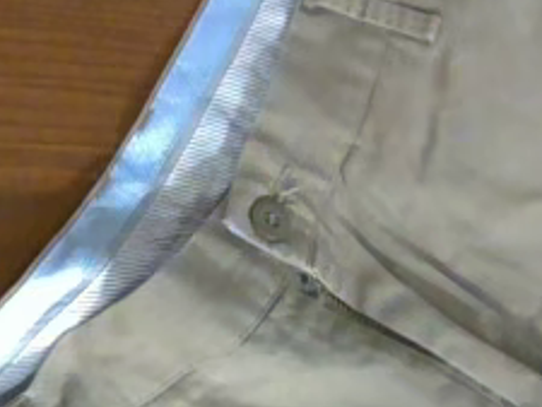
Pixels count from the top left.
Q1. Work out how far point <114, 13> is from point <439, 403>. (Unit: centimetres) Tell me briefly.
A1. Looks like 19.1cm.

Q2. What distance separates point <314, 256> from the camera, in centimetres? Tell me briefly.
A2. Estimated at 29.7cm.

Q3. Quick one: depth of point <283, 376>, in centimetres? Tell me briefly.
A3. Estimated at 29.2cm.

